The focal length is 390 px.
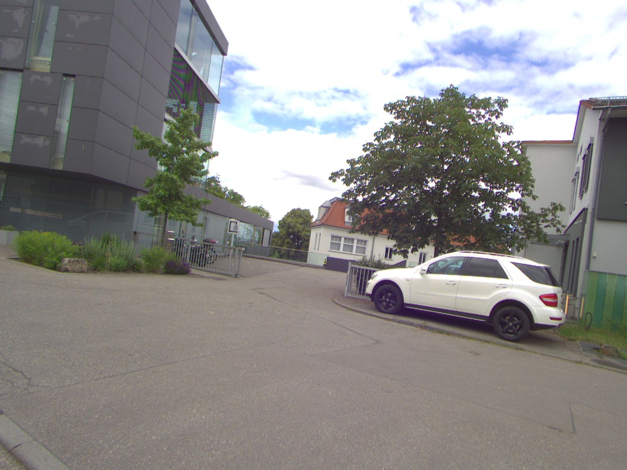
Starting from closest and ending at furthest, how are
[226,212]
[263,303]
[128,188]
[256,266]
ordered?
[263,303] < [128,188] < [256,266] < [226,212]

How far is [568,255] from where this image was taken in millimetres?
18177

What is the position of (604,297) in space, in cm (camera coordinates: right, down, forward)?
(887, 182, 1118)

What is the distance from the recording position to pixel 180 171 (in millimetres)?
12864

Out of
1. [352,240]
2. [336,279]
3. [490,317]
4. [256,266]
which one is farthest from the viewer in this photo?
[352,240]

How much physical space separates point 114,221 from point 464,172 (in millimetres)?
14343

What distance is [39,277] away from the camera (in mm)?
8610

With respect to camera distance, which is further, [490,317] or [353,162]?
[353,162]

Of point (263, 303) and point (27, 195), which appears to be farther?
point (27, 195)

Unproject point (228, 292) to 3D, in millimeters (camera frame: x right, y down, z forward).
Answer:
(-2237, 1472, 10417)

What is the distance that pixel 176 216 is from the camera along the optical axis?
12694mm

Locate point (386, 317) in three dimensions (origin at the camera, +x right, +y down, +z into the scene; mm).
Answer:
(1716, 1880, 8972)

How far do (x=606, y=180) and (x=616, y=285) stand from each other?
14.8 ft

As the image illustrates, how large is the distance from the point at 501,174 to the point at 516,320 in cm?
476

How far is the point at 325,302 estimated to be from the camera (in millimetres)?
10789

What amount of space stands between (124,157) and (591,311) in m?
17.3

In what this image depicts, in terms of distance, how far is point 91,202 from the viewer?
1737 cm

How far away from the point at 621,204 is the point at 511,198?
451 centimetres

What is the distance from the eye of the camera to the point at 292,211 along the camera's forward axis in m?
73.0

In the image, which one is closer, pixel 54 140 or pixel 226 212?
pixel 54 140

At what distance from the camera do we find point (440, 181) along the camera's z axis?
12533 mm

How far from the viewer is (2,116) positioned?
47.8 ft

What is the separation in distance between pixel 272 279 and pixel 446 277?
29.4 ft
